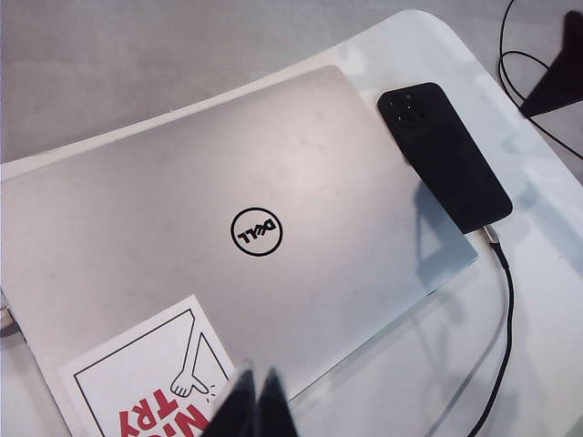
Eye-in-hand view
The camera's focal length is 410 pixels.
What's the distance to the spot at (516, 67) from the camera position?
Around 163.2 cm
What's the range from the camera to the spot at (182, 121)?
Around 33.6 cm
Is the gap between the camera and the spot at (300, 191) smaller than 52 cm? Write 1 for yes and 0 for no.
1
